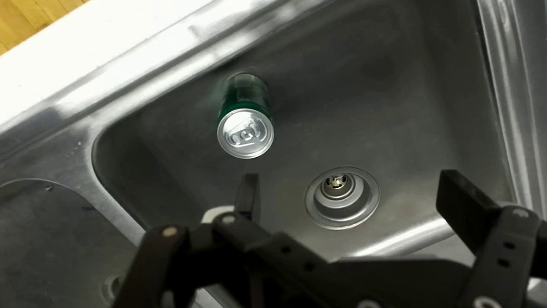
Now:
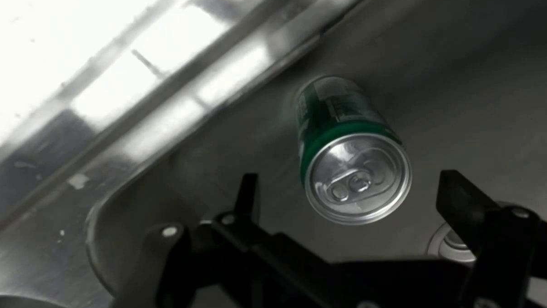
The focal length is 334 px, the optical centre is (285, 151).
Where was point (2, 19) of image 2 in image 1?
[69, 32]
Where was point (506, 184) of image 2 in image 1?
[353, 154]
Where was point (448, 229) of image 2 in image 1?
[320, 181]
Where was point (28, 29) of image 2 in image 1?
[82, 39]
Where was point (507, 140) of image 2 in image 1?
[353, 126]
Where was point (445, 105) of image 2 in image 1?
[316, 100]
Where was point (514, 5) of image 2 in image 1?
[355, 46]
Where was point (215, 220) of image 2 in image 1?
on the gripper
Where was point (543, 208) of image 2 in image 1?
[376, 172]
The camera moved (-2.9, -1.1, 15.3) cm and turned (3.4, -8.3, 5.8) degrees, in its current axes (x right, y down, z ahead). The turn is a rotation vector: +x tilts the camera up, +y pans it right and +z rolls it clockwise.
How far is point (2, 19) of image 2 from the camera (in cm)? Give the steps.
In image 1: (69, 32)
Lens distortion: small
Without the rotation = (69, 32) rotated by (-3.4, 8.3, -5.8) degrees = (126, 80)
Parallax in x = 126 - 2 = 124 px
Pixels from centre = 126 - 285 = -159 px
Depth = (focal length · move right - pixels from centre · move ahead) / parallax = (334 · (-2.9) - (-159) · 15.3) / 124 = (-968.6 - (-2432.7)) / 124 = 1464.1 / 124 = 11.8 cm
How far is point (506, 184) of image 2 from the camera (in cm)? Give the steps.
In image 1: (353, 154)
Lens distortion: small
Without the rotation = (353, 154) rotated by (-3.4, 8.3, -5.8) degrees = (406, 165)
Parallax in x = 406 - 506 = -100 px
Pixels from centre = 406 - 285 = 121 px
Depth = (focal length · move right - pixels from centre · move ahead) / parallax = (334 · (-2.9) - 121 · 15.3) / (-100) = (-968.6 - 1851.3) / (-100) = -2819.9 / (-100) = 28.2 cm
